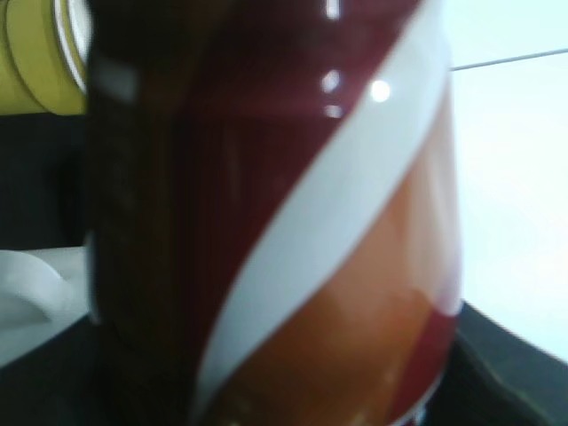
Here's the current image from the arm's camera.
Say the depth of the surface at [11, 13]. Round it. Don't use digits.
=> nineteen centimetres
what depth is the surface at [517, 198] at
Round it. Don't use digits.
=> thirty-seven centimetres
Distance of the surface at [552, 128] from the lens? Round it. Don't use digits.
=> thirty-seven centimetres
